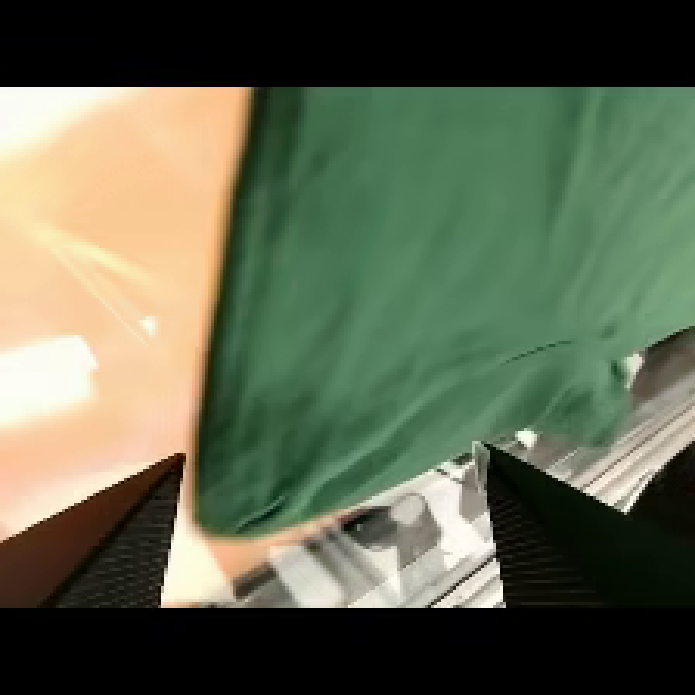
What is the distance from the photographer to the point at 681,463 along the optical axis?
2.147 feet

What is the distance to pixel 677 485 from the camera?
2.147 feet

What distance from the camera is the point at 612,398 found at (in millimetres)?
505

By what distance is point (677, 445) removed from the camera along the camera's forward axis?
644 millimetres

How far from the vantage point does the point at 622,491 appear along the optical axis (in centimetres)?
58.3
